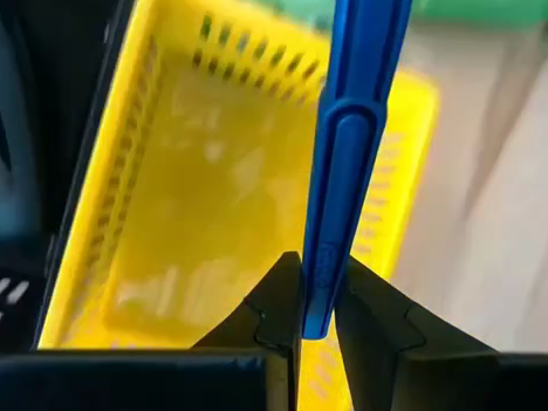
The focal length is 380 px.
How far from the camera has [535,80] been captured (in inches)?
9.26

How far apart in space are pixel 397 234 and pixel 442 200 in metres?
0.095

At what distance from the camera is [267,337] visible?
0.062 meters

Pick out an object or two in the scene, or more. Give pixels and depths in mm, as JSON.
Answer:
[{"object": "slim blue tube", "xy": [348, 136], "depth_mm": 62}, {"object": "slotted yellow tray", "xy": [196, 197], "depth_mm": 178}]

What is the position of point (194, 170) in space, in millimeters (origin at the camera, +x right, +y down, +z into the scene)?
(-37, -16, 177)

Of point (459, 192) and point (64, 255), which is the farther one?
point (459, 192)

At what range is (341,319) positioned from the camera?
89 millimetres

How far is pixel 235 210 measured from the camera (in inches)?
7.25

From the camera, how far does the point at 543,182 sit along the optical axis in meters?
0.244

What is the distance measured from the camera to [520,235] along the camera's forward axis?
0.242m

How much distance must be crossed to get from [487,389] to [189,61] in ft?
0.507

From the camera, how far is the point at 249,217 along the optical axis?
186mm

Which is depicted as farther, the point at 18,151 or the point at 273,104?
the point at 273,104

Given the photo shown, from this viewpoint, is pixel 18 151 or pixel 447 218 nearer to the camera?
pixel 18 151

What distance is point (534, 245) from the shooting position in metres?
0.246

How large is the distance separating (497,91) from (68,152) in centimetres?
23.5

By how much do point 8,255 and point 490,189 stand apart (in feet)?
0.829

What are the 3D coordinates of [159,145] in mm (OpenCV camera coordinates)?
(-51, -27, 171)
